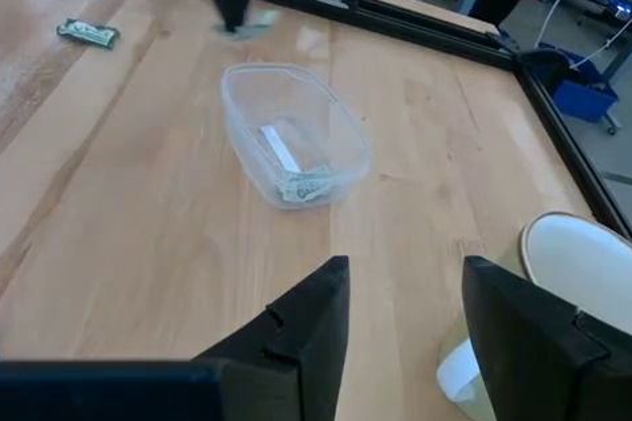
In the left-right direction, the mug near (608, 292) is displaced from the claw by 112 mm right.
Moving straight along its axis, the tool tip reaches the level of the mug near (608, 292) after 90 mm.
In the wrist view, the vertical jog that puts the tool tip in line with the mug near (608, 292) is 63 mm down.
